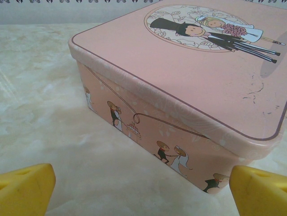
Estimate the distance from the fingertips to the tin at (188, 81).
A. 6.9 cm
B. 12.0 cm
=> A. 6.9 cm
